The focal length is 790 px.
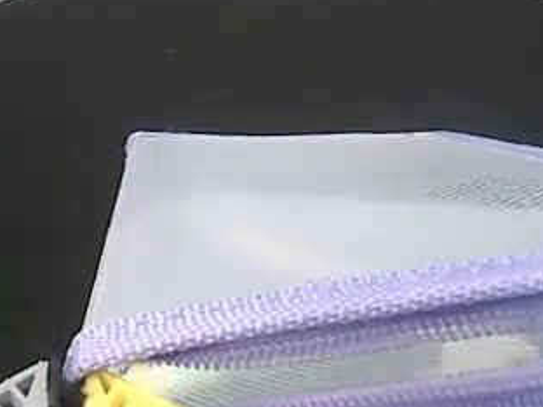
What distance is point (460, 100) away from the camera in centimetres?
38.8

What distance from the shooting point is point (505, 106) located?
38.4 cm

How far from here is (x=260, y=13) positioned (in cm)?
42.2

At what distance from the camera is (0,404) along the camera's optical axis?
113 mm

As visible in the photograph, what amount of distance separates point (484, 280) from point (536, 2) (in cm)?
34.2

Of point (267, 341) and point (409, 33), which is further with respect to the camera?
point (409, 33)

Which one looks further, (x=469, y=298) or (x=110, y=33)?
(x=110, y=33)

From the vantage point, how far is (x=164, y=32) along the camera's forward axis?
410mm

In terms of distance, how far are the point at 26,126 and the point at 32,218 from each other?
0.196ft

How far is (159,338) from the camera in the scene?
0.432 ft

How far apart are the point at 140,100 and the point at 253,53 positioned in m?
0.06

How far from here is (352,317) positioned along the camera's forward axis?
13.7cm

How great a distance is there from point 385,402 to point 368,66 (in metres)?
0.28

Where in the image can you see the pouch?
(355, 223)

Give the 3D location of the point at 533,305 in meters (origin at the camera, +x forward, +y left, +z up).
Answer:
(0.146, -0.045, -0.018)

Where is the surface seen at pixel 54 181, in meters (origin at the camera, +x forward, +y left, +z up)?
(0.348, 0.097, 0.010)

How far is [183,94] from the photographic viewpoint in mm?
393
